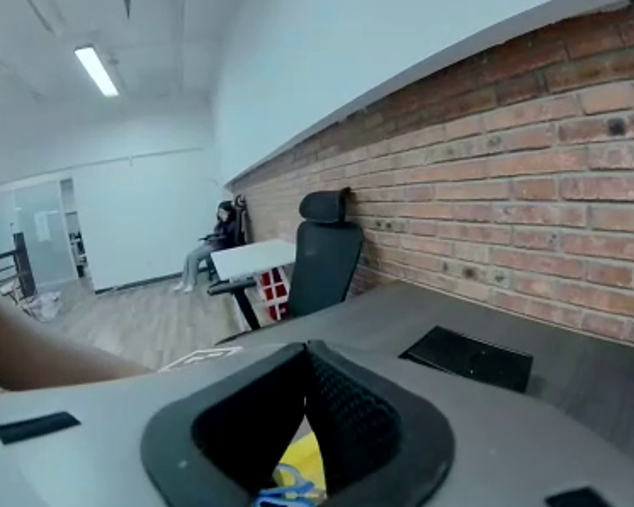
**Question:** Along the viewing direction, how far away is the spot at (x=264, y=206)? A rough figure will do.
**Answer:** about 2.4 meters

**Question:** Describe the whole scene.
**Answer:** This is an indoor room, probably an office, with a brick wall on the right and white walls elsewhere. A grey work surface fills the foreground, with a dark gripper and something yellow and blue showing through it. Further back are a dark office chair, a white table and a seated person in a dark top.

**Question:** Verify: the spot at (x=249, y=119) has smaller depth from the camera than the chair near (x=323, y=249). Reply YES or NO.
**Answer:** NO

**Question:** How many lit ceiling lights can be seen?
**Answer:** One

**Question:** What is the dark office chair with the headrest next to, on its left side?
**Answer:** A white table

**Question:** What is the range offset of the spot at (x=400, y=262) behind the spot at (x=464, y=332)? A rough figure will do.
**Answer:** about 0.4 meters

